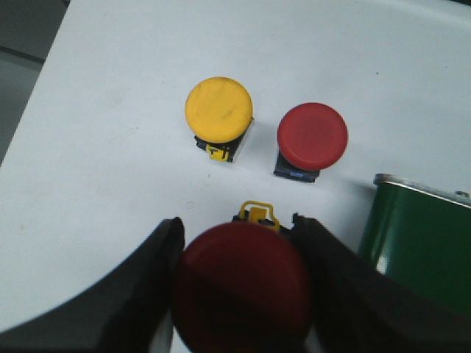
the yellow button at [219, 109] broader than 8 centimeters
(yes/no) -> no
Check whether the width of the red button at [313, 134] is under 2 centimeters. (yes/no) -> no
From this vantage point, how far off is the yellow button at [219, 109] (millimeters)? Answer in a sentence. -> The yellow button at [219, 109] lies at roughly 203 millimeters from the camera.
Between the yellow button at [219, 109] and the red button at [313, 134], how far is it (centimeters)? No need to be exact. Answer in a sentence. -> The yellow button at [219, 109] lies at a distance from the red button at [313, 134] of about 5 centimeters.
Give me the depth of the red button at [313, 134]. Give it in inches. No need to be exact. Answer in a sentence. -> The distance between the lens and the red button at [313, 134] is 8 inches.
